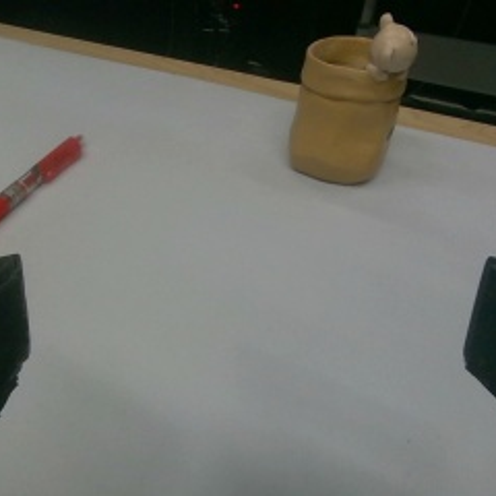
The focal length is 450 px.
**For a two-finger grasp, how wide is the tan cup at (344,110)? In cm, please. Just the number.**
6.4

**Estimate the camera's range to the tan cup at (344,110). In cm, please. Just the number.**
28.6

